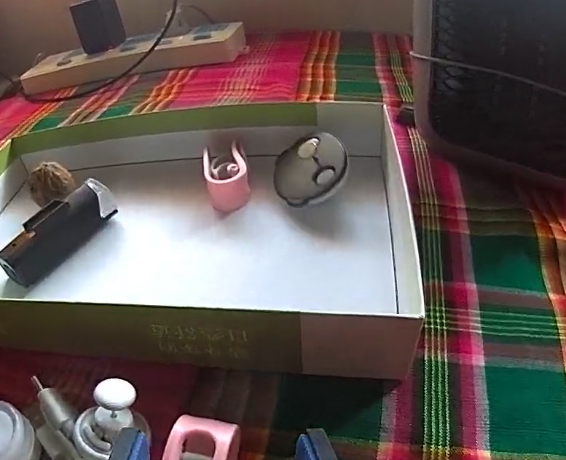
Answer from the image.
Quick one: depth of the point at (562, 402)? Roughly is fine. Don't use digits. -> One hundred thirty-six millimetres.
Taking depth into account, what's the distance between the point at (106, 206) and the point at (304, 299)? Roughly is fine. Don't use digits. -> One hundred sixteen millimetres.
Give the depth of the point at (313, 89) relative to the camera. Roughly is fine. Don't use digits. -> Three hundred fifty-three millimetres.
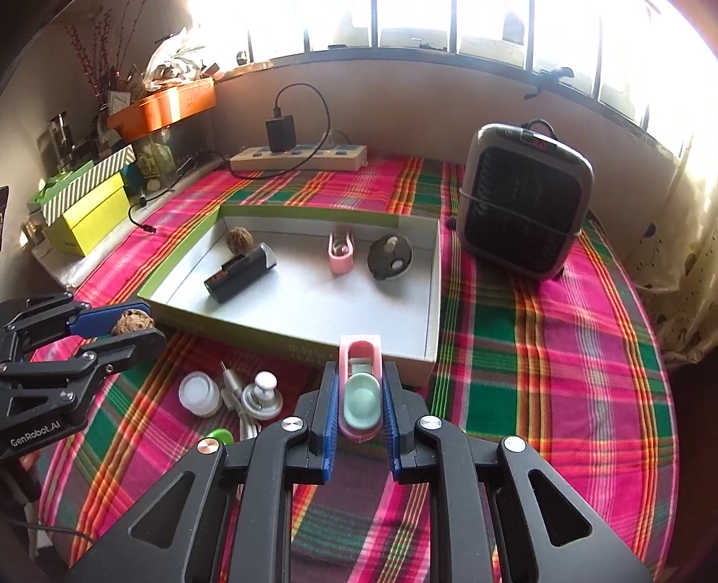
Quick one: depth of the point at (190, 221)? Roughly is fine. Don't use digits. -> Three hundred twenty-nine millimetres.
Taking depth into account, what's the distance between the point at (206, 291) and the point at (569, 353)? Roughly is fine. Don't use digits. -> Three hundred twenty-eight millimetres.
Give the depth of the point at (206, 291) relative to the camera. Roughly is fine. Don't use digits. -> Two hundred thirty-two millimetres.
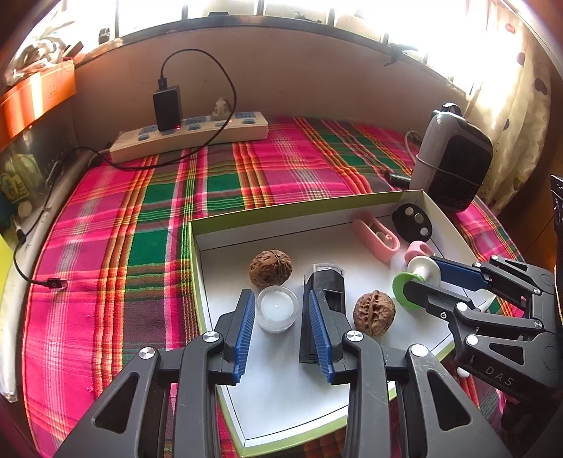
Quick one: depth of the point at (383, 84)? Roughly is fine. Don't use digits. -> Three hundred sixty-five millimetres.
Taking depth into account, what's the distance between the point at (245, 94) and the point at (419, 121)? Roughly is fine. Don't use digits. -> Four hundred seventy-two millimetres.
Give the depth of the point at (275, 334) relative to the camera. Roughly is fine. Don't use digits. -> One hundred thirty-two millimetres.
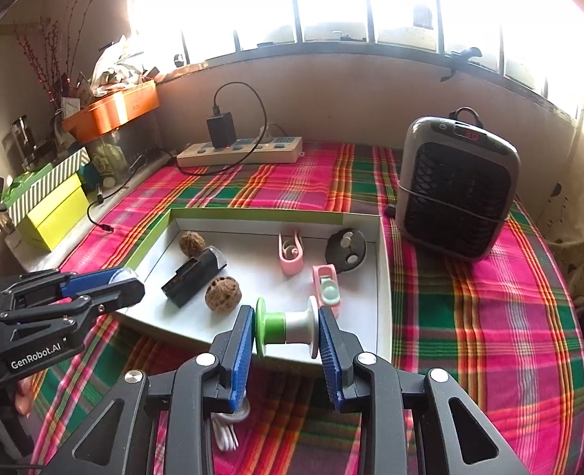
Quick one: depth of the point at (299, 410)? Roughly is fine. Don't use digits. -> One hundred thirty-four millimetres.
Taking depth into account, what's the distance between the point at (229, 167) and the point at (163, 236)? Roughly is fine. Don't use digits. -> Two hundred one millimetres.
Give the depth of the point at (165, 333) relative to the camera. Roughly is fine. Don't use digits. -> One hundred fifty-five millimetres.
